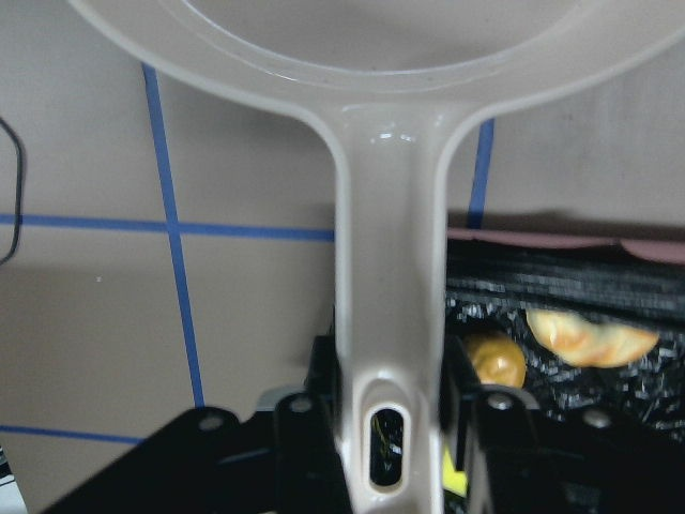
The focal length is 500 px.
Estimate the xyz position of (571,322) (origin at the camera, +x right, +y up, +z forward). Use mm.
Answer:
(168, -50, 372)

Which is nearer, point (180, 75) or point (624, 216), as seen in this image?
point (180, 75)

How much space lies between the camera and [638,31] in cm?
14.5

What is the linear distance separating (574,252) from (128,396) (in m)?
0.41

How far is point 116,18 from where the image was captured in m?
0.14

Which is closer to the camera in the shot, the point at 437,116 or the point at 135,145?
the point at 437,116

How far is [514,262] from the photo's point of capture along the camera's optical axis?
0.35m

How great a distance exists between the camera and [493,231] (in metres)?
0.37

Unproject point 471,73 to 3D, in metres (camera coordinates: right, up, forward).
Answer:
(0.042, 0.062, 0.168)

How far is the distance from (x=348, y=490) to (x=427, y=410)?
2.66 inches

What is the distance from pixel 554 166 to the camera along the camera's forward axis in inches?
13.86

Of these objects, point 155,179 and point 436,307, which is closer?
point 436,307

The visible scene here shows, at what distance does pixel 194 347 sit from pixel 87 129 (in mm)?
200

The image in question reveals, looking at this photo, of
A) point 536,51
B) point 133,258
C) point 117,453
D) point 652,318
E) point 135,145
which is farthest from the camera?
point 117,453

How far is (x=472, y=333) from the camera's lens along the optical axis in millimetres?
398

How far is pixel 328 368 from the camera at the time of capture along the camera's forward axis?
13.1 cm

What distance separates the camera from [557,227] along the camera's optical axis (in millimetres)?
366

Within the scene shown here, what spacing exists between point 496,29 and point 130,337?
40.0 centimetres

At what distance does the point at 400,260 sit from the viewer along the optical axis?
14.4cm

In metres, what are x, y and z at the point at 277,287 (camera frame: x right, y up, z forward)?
(-0.057, -0.026, 0.408)

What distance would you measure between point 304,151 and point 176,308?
181 millimetres

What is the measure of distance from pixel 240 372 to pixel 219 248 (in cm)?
11.7

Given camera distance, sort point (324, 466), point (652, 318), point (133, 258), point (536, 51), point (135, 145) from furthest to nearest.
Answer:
point (133, 258), point (135, 145), point (652, 318), point (536, 51), point (324, 466)
